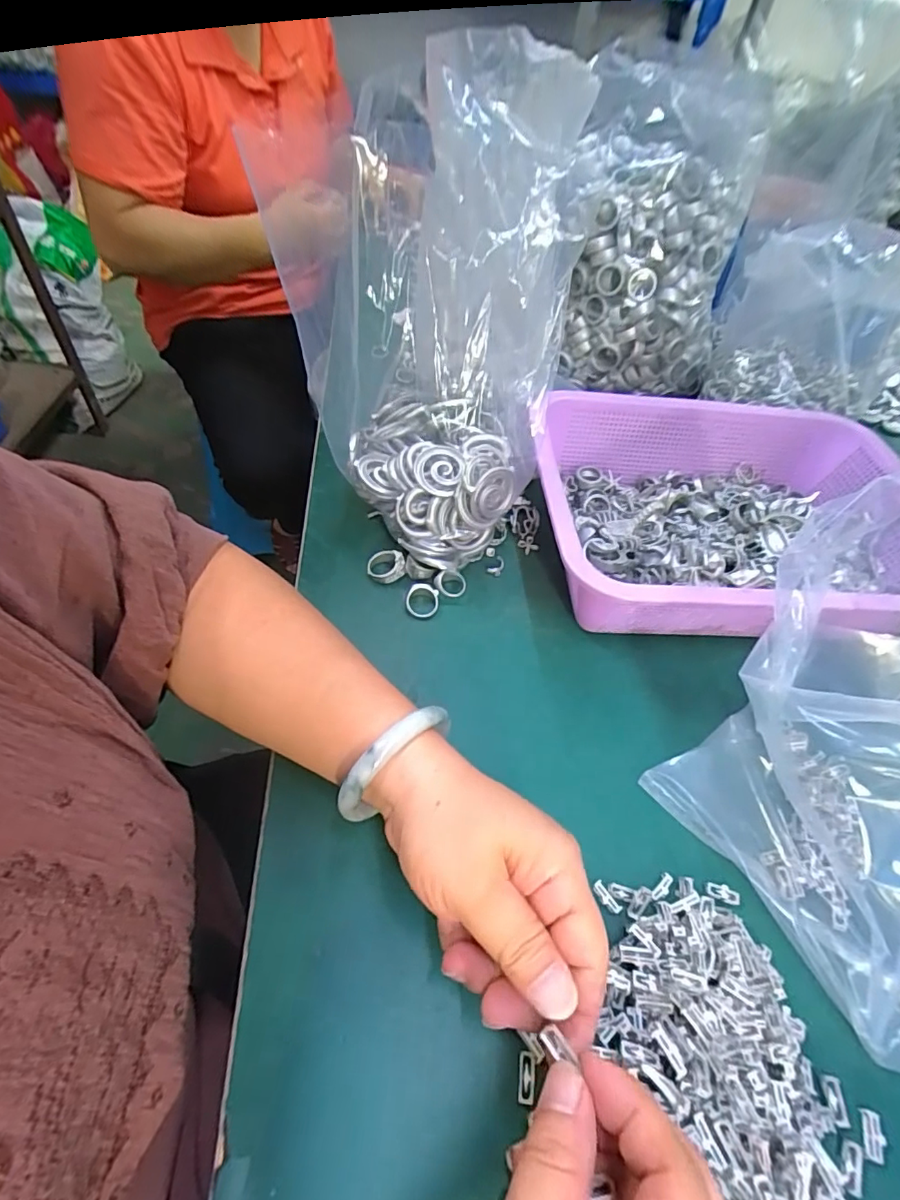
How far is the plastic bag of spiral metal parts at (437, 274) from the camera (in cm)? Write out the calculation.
Edges: (441, 37), (441, 585)
True span ≈ 37.5 cm
Span in the image = 585 - 37 = 548 px
Focal length ≈ 520 px
Depth = focal length * true span / span in the image = 520 * 37.5 / 548 = 35.6 cm
